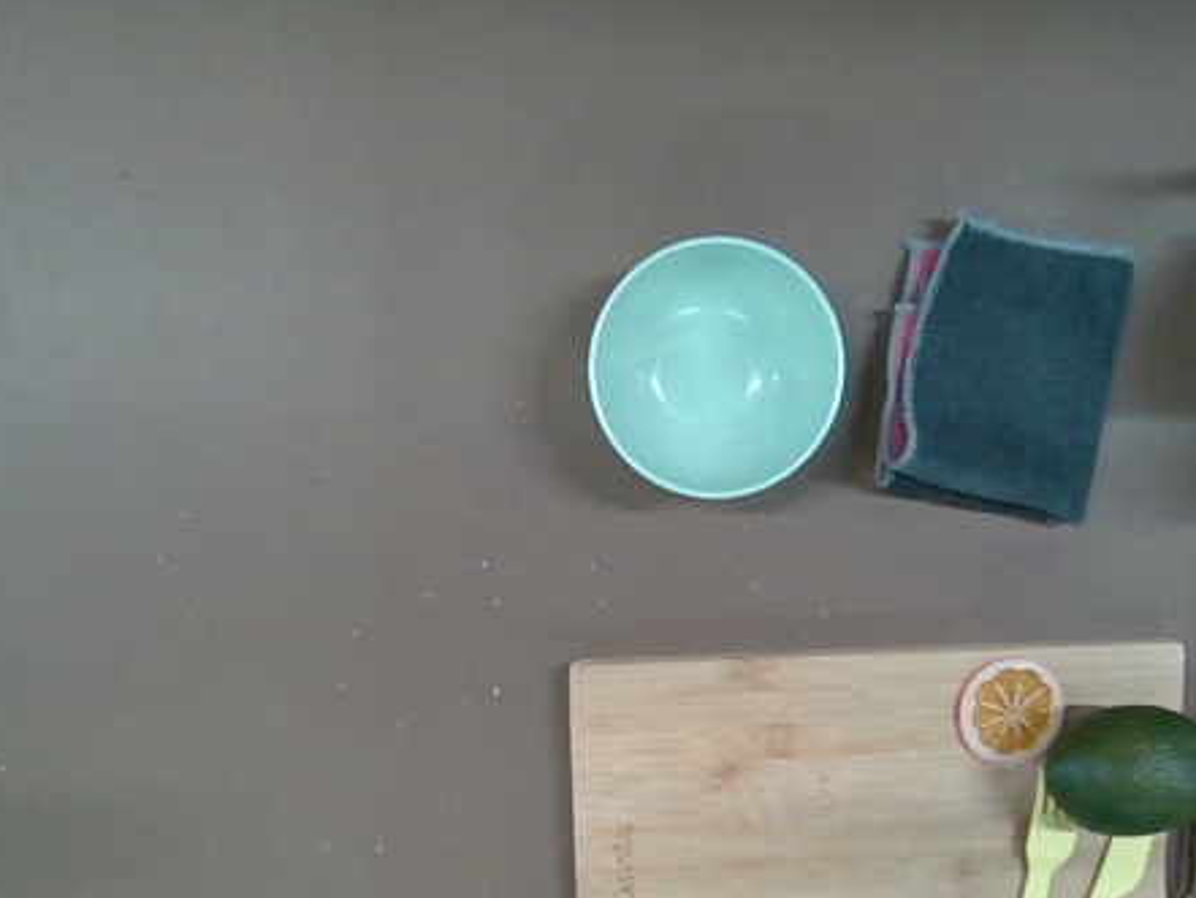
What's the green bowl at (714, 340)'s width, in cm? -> 11.9 cm
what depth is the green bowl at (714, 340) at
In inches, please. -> 20.7 in
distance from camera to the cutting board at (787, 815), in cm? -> 56.0 cm
